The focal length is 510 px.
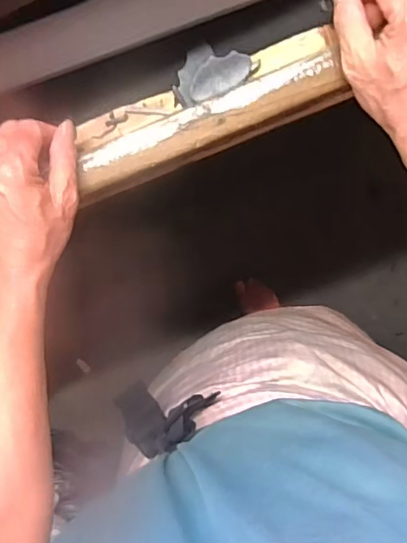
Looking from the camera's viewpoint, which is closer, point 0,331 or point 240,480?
point 240,480

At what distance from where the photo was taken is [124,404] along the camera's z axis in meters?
0.517

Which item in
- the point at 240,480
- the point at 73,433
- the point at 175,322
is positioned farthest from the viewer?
the point at 175,322

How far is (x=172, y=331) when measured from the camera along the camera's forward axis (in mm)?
1467

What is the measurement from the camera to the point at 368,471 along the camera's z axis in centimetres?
31.0

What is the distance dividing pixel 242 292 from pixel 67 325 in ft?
1.604

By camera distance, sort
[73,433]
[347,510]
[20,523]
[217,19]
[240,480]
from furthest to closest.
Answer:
1. [73,433]
2. [217,19]
3. [20,523]
4. [240,480]
5. [347,510]

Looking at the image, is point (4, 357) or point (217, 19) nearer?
point (4, 357)

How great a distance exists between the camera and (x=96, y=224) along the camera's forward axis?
4.565 feet

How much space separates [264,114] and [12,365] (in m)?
0.286

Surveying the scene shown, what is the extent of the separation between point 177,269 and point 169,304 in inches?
4.12

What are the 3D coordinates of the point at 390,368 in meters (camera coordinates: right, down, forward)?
(0.194, 0.102, 0.541)

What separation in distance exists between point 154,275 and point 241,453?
1127mm

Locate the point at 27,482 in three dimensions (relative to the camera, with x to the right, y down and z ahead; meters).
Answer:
(-0.132, 0.158, 0.369)

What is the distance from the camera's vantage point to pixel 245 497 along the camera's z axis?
304 mm

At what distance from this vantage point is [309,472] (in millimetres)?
314

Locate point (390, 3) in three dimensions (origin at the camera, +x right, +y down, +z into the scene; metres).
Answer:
(0.132, -0.191, 0.381)

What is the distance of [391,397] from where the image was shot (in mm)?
501

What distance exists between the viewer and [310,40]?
1.482 feet

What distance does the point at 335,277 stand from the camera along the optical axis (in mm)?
1434

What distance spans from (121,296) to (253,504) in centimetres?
116.8

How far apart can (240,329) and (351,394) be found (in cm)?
25.0

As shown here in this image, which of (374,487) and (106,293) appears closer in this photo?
(374,487)
